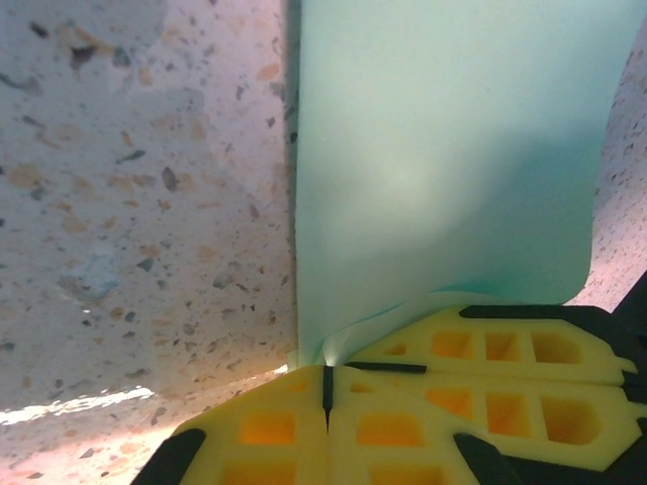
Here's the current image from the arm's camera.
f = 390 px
camera distance: the spot at pixel x=235, y=140 less than the spot at pixel x=147, y=430? yes
Depth of the spot at pixel x=592, y=131 minus depth of the spot at pixel x=229, y=169? With the spot at pixel x=229, y=169 set to zero depth, the spot at pixel x=592, y=131 sits at 5.0 cm.
the depth at the spot at pixel x=619, y=426? The range from the camera to the spot at pixel x=619, y=426 is 7.5 cm.
the spot at pixel x=394, y=372 further than 7 cm from cam yes
Need depth of the spot at pixel x=490, y=189 from the camera. The spot at pixel x=490, y=189 is at a depth of 10.1 cm.
